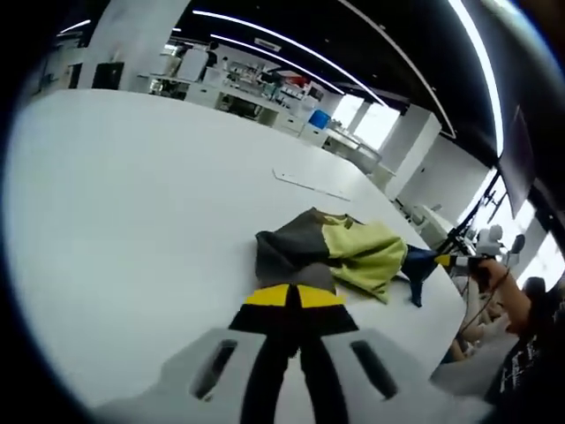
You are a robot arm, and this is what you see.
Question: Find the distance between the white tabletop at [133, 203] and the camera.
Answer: 0.208m

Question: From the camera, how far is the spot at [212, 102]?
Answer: 1.802m

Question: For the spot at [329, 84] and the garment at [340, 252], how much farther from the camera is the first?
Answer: 5.649m

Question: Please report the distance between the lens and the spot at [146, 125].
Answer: 0.392m

